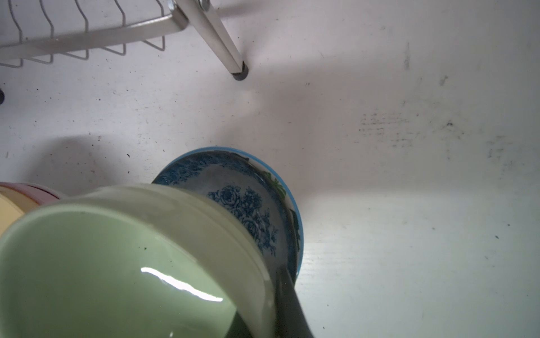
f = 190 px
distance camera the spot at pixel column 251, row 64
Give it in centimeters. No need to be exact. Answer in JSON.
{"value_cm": 18}

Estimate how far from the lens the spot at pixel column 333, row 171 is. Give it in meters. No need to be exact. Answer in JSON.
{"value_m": 0.17}

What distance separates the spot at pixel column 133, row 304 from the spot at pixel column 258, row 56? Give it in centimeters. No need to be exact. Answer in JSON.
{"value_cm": 20}

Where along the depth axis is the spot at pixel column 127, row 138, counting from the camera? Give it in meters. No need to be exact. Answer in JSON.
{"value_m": 0.20}

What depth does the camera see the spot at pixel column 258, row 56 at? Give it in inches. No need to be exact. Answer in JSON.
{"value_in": 7}

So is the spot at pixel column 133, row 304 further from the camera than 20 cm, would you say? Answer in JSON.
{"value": false}

